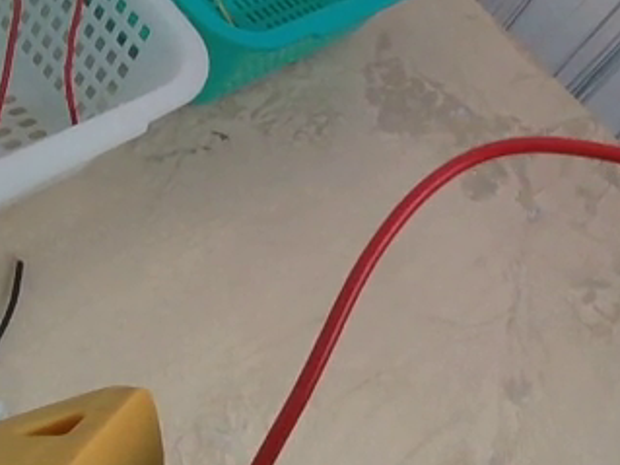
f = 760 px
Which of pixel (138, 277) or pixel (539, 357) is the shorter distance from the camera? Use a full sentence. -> Of pixel (539, 357) and pixel (138, 277), the one nearer the lens is pixel (138, 277).
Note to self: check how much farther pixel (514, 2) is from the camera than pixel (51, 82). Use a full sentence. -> Behind pixel (51, 82), at a greater camera distance, sits pixel (514, 2), by 33.4 centimetres.
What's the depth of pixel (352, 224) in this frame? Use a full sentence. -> Relative to the camera, pixel (352, 224) sits at a depth of 51.4 centimetres.
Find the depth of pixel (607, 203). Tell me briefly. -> The photo places pixel (607, 203) at a depth of 64.6 centimetres.
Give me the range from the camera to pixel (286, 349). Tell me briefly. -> The distance from the camera to pixel (286, 349) is 44.5 centimetres.
